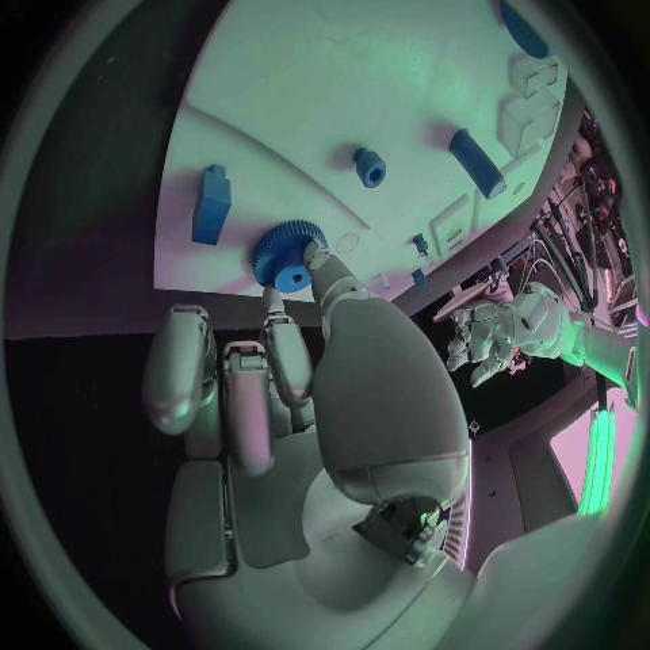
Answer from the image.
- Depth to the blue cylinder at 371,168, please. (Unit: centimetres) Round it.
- Roughly 7 centimetres.
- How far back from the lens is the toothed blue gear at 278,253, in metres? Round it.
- Roughly 0.12 metres.
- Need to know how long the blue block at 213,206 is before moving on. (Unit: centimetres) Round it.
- Around 3 centimetres long.
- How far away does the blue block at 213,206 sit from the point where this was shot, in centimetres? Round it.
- Its depth is about 6 centimetres.
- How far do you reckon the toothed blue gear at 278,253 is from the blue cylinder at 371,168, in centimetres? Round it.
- Straight line: 8 centimetres.
